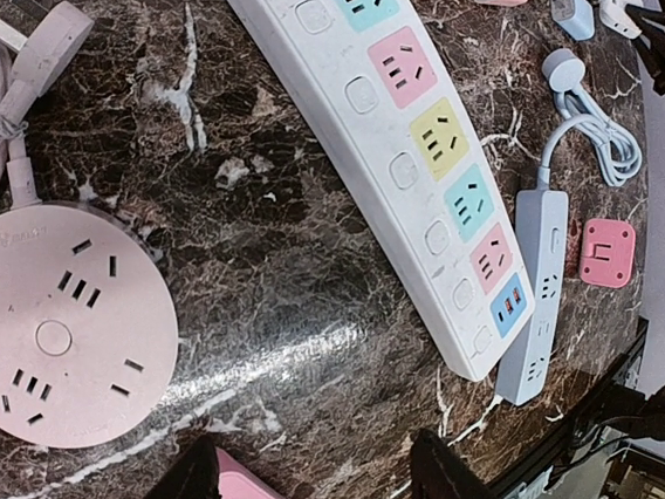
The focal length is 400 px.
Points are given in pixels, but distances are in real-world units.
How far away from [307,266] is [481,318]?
116mm

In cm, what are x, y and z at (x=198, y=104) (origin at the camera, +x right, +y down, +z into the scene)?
(-5.9, -6.5, 16.4)

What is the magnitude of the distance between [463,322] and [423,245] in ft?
0.201

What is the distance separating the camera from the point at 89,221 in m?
0.124

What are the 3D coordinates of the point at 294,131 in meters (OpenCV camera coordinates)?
(-0.018, -0.057, 0.190)

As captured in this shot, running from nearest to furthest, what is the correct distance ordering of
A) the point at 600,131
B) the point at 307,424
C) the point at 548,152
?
the point at 307,424, the point at 548,152, the point at 600,131

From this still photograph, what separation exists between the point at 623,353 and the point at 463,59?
0.550m

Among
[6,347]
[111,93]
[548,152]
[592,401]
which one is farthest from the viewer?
[592,401]

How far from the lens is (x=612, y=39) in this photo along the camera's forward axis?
37.9cm

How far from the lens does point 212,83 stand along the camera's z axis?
0.166 m

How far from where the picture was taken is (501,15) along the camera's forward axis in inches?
10.17

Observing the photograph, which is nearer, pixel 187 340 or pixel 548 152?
pixel 187 340

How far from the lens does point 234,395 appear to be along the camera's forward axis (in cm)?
19.4

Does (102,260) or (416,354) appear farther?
(416,354)

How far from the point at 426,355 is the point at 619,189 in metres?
0.360

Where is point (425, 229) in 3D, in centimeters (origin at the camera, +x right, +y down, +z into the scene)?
(4.7, -1.0, 20.1)

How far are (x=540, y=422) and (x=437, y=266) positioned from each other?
308 millimetres

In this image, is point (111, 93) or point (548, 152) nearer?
point (111, 93)

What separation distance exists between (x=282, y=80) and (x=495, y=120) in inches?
6.64

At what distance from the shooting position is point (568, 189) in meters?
0.332

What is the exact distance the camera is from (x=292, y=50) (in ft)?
0.502

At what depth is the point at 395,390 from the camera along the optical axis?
25.0cm

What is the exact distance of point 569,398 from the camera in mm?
415
